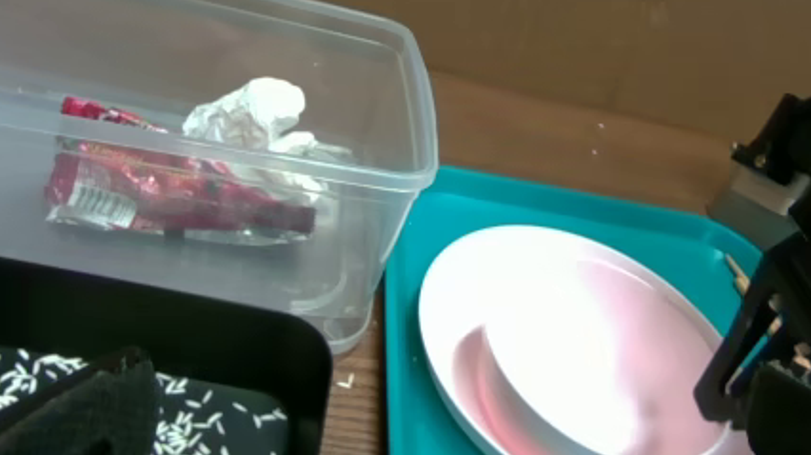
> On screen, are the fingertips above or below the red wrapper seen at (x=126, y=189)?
Below
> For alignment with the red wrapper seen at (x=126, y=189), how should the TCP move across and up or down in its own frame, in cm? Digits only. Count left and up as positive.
(+13, -4)
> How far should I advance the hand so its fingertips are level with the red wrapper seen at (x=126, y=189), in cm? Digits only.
14
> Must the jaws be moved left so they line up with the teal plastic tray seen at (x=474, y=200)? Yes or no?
No
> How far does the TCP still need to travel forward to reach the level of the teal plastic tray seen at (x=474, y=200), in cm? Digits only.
32
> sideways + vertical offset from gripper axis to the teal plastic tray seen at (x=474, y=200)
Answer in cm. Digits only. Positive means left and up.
(-1, -15)
